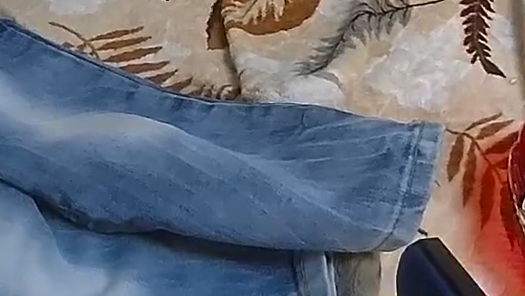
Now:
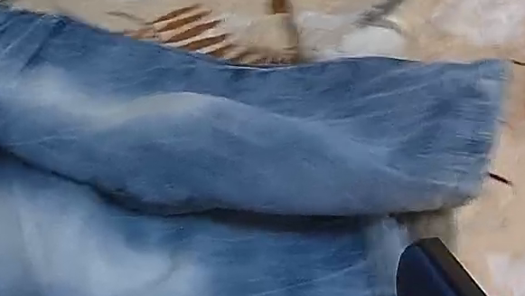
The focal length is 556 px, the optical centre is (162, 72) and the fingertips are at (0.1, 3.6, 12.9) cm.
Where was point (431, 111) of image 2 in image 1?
[373, 163]
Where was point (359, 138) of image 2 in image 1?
[303, 179]
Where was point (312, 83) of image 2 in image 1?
[256, 123]
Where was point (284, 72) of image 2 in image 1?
[227, 108]
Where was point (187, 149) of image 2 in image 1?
[138, 172]
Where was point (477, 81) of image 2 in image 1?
[417, 141]
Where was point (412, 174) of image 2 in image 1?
[353, 218]
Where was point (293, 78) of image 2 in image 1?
[237, 115]
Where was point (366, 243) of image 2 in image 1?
[299, 277]
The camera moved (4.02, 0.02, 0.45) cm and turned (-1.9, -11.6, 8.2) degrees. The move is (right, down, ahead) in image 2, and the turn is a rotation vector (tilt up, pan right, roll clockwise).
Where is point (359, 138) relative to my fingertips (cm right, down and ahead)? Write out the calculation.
Same point in image 1: (303, 179)
Lens distortion: small
Corrected for the turn = (303, 179) rotated by (1.9, 11.6, -8.2) degrees = (444, 137)
Disparity in x = 444 - 359 = 85 px
Pixels from centre = 444 - 162 = 282 px
Depth = (focal length * move right - pixels from centre * move ahead) / disparity = (556 * 4.02 - 282 * 0.45) / 85 = (2235.12 - 126.9) / 85 = 2108.22 / 85 = 24.8 cm
Right of the camera ≈ 9.2 cm
Down from the camera ≈ 3.1 cm
Offset = (right, down, depth) - fingertips = (9.2, 3.1, 24.8) - (0.1, 3.6, 12.9) = (9.1, -0.5, 11.9) cm
Would closing now pinch that exact spot? no
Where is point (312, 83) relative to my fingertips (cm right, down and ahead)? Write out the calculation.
Same point in image 1: (256, 123)
Lens distortion: small
Corrected for the turn = (256, 123) rotated by (1.9, 11.6, -8.2) degrees = (382, 84)
Disparity in x = 382 - 312 = 70 px
Pixels from centre = 382 - 162 = 220 px
Depth = (focal length * move right - pixels from centre * move ahead) / disparity = (556 * 4.02 - 220 * 0.45) / 70 = (2235.12 - 99) / 70 = 2136.12 / 70 = 30.5 cm
Right of the camera ≈ 8.5 cm
Down from the camera ≈ 0.6 cm
Offset = (right, down, depth) - fingertips = (8.5, 0.6, 30.5) - (0.1, 3.6, 12.9) = (8.4, -3.0, 17.6) cm
Would closing now pinch that exact spot? no
